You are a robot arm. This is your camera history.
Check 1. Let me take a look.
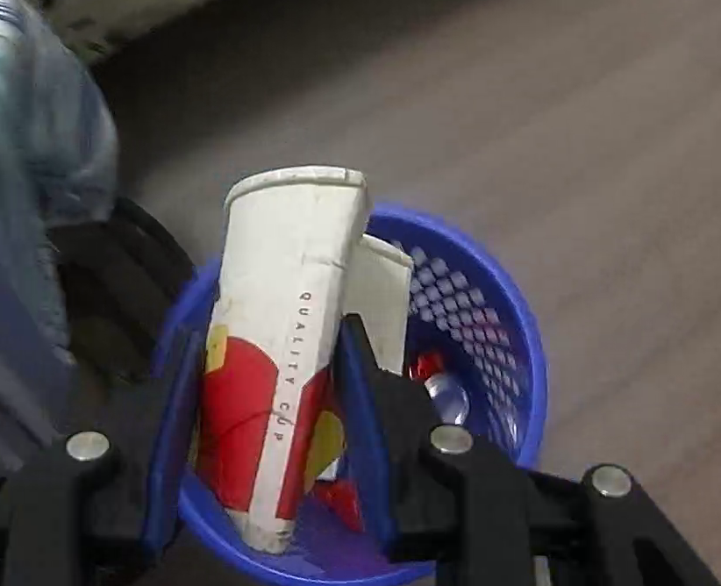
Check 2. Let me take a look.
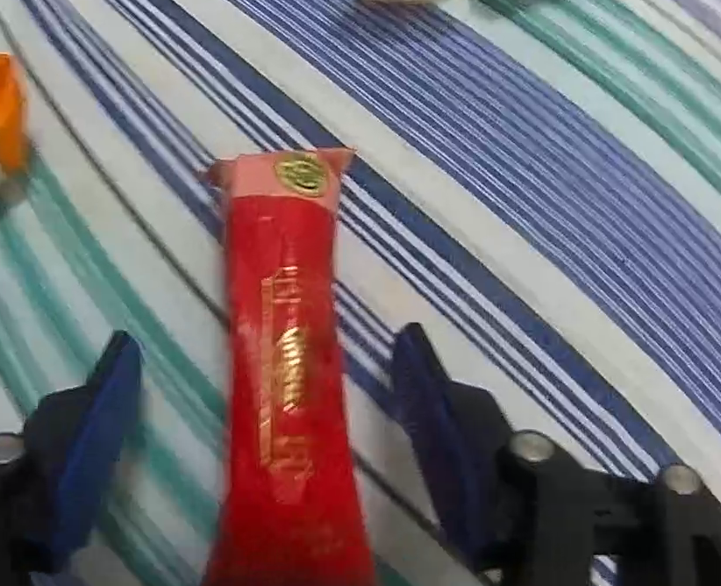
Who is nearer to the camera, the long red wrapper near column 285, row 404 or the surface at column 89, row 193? The long red wrapper near column 285, row 404
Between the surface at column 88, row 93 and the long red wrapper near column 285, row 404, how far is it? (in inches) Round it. 5 in
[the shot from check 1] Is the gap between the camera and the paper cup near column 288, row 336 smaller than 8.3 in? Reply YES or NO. YES
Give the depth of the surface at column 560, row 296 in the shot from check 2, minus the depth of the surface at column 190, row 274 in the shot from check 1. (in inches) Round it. -20 in
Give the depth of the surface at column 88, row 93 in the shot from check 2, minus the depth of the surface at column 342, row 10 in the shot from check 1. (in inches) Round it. -25 in
